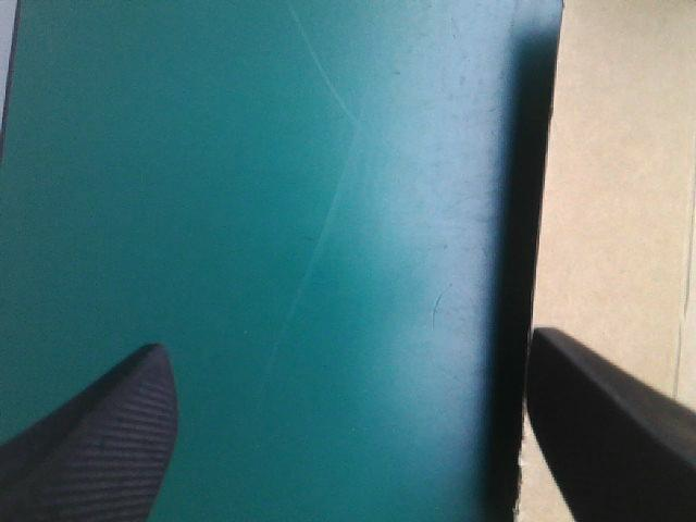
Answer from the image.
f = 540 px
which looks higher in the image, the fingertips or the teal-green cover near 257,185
the teal-green cover near 257,185
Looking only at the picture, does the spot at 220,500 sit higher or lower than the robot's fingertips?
lower
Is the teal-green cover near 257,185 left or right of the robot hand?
left
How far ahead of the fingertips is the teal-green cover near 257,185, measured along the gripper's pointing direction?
approx. 18.1 cm
